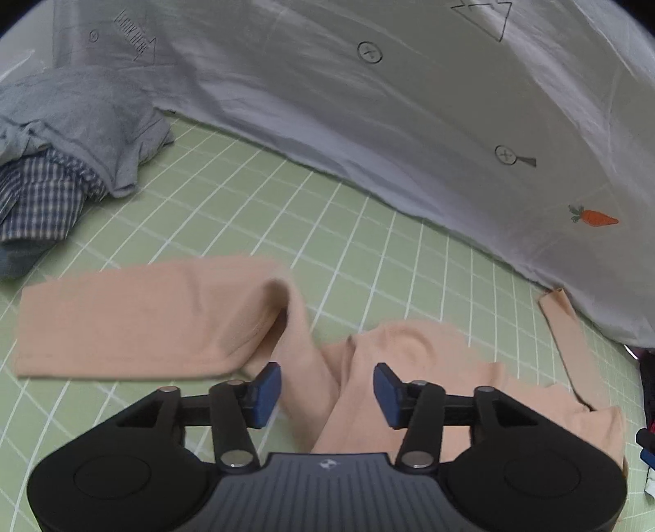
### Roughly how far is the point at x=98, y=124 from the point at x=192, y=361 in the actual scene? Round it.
about 28 centimeters

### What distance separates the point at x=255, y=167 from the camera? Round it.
about 34 centimeters

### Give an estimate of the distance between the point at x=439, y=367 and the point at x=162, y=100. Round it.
about 53 centimeters

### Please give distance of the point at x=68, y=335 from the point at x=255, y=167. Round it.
about 27 centimeters

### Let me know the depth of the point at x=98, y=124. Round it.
about 23 centimeters

